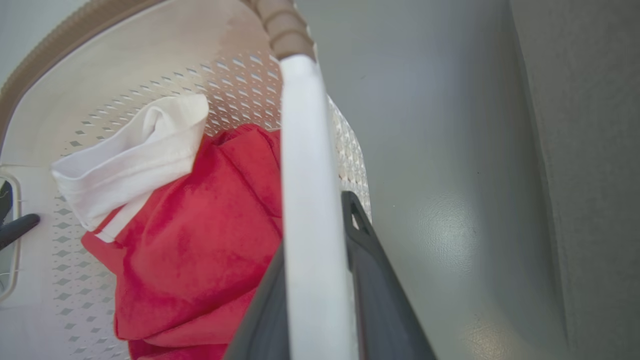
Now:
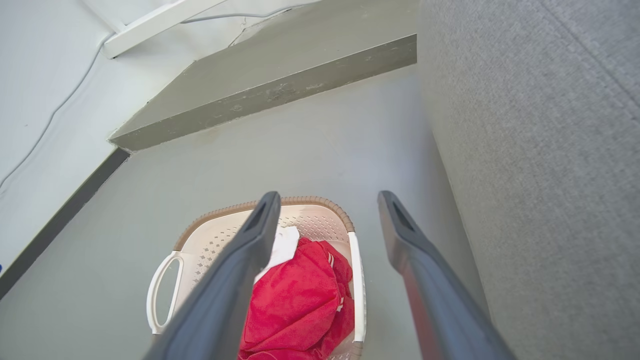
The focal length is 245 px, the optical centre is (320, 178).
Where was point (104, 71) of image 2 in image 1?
out of view
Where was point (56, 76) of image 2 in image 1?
out of view
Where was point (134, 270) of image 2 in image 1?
hidden
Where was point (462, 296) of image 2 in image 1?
on the gripper
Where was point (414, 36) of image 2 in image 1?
out of view
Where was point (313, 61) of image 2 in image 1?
out of view
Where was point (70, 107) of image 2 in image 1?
out of view
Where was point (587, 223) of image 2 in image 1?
out of view
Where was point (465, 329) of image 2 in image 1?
on the gripper
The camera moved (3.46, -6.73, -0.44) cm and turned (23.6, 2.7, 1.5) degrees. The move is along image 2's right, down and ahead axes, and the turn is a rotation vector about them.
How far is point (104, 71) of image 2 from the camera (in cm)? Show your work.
Match in image 1: out of view, so can't triangulate
Depth by eye ≈ 63.0 cm
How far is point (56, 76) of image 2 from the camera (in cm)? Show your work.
Match in image 1: out of view, so can't triangulate
Depth by eye ≈ 56.5 cm
